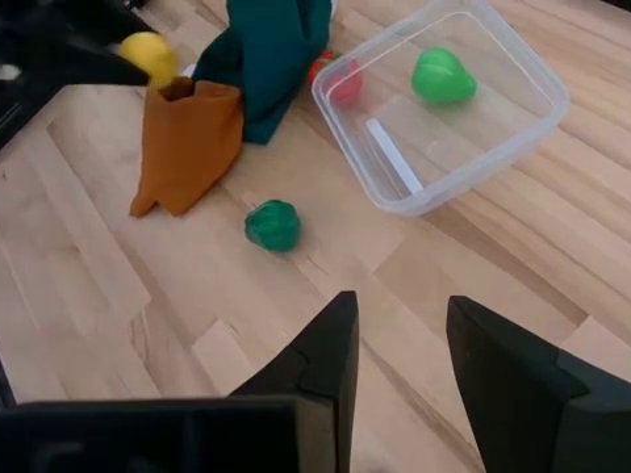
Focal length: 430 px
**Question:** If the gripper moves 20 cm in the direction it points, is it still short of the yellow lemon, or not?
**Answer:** Yes.

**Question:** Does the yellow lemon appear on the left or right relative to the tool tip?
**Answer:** Left.

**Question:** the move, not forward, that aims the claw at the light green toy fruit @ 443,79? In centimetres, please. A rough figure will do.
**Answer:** Right by 7 cm, then up by 6 cm.

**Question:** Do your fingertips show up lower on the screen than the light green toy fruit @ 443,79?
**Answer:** Yes.

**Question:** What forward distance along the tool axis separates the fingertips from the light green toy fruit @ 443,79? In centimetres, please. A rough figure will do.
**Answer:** 32 cm.

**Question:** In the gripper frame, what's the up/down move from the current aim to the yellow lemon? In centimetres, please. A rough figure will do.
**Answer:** Up by 8 cm.

